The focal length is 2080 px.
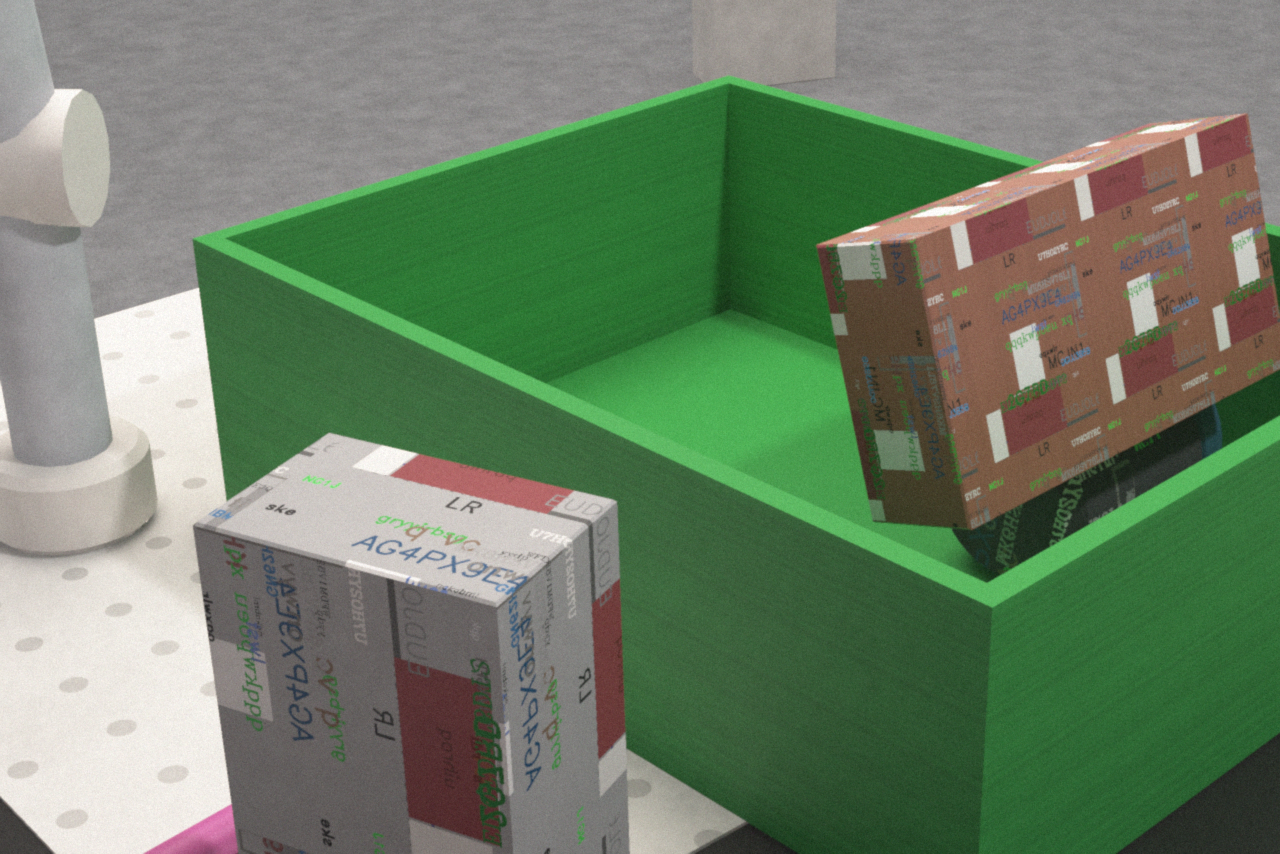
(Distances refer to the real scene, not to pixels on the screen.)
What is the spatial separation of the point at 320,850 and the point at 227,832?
106 millimetres

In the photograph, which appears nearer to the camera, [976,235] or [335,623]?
[335,623]

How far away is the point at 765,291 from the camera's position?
101.9 centimetres

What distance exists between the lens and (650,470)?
2.127 feet

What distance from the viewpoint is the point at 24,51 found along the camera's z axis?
760mm

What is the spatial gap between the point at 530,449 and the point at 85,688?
0.638 ft

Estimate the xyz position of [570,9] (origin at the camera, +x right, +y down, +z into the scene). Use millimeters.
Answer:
(-165, -989, 4921)

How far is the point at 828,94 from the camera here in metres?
4.262

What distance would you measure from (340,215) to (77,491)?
0.154 metres

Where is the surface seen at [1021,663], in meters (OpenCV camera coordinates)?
(0.106, 0.065, 0.575)

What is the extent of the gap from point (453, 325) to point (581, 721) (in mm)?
402

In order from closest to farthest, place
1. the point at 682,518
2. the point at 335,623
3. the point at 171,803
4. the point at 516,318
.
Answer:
the point at 335,623 → the point at 682,518 → the point at 171,803 → the point at 516,318

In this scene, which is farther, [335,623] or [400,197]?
[400,197]

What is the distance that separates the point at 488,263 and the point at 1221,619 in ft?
1.285

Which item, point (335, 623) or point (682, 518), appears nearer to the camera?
point (335, 623)

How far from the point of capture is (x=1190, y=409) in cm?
74.0

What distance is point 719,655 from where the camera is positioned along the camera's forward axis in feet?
2.141

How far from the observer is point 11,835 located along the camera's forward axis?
2.219 ft

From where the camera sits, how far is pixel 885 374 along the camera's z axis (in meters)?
0.672

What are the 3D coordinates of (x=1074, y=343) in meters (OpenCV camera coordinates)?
(0.146, -0.028, 0.697)

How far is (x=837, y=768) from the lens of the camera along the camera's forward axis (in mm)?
627

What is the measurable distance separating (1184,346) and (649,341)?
1.086 feet

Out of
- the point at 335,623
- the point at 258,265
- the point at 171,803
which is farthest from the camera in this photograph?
the point at 258,265
